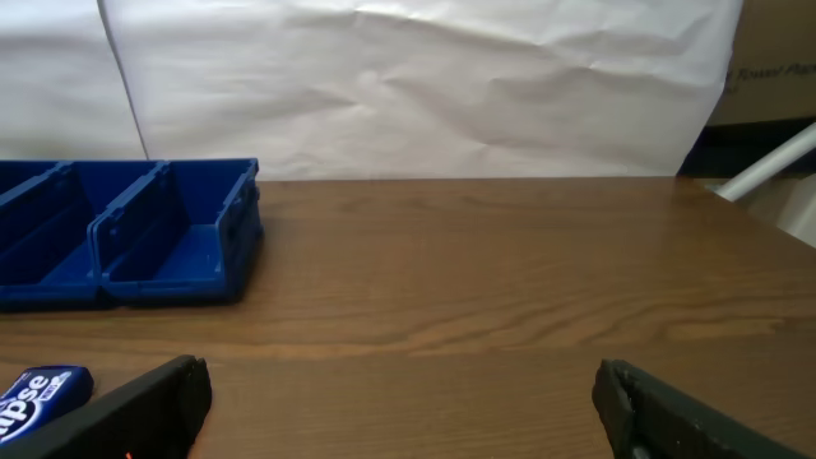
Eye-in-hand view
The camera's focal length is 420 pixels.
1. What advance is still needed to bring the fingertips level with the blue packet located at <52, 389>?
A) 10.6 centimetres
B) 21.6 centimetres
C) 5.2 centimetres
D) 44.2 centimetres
A
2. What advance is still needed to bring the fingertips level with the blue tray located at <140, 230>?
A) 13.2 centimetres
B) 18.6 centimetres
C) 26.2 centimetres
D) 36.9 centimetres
C
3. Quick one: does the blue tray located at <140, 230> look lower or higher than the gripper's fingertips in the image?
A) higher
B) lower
A
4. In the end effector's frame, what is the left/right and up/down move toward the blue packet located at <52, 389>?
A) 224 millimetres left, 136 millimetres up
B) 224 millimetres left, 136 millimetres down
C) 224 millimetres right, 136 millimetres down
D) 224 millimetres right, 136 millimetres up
B
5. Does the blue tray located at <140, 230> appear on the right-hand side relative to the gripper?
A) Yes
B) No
B
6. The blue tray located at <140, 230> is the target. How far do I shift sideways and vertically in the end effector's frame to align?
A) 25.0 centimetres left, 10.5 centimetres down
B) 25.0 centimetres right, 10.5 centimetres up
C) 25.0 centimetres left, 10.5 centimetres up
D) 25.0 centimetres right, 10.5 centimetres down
A
